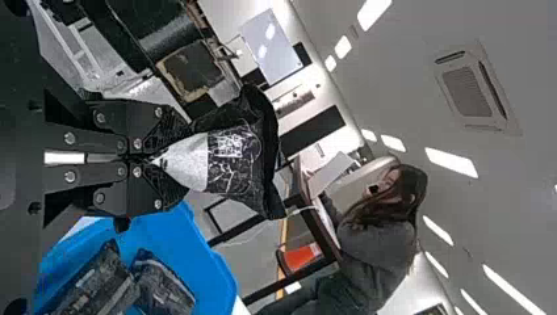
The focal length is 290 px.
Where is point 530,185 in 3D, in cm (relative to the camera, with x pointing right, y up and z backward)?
(246.2, -29.3, -281.1)

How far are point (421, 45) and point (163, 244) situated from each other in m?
3.653

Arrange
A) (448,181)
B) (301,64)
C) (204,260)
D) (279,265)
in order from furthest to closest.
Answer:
(301,64) > (448,181) > (279,265) > (204,260)

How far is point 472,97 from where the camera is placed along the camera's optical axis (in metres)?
2.936

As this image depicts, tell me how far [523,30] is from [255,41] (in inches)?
237.29

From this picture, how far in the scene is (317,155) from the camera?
25.169 feet

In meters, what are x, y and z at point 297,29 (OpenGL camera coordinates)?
(0.383, 3.222, -7.210)

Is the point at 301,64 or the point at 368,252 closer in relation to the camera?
the point at 368,252

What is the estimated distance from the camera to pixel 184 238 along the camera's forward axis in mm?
513

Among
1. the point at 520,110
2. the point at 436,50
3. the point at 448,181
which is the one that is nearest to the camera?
the point at 520,110

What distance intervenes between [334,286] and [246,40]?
6.946 meters

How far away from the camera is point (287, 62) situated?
23.572 ft

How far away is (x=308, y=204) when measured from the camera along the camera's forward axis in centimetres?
119.5

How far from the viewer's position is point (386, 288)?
1.298 meters

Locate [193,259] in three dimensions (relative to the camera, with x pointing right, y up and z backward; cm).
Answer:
(-16.0, -18.6, -51.4)

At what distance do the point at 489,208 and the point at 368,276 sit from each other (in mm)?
3319

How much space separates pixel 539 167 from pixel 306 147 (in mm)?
5343

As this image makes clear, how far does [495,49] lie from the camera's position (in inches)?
92.93

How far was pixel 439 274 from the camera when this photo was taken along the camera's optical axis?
23.038ft

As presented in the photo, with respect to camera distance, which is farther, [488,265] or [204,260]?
[488,265]

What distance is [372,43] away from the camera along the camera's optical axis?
4432 mm

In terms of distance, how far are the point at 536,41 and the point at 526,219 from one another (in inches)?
81.87

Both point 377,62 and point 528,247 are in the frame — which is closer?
point 528,247
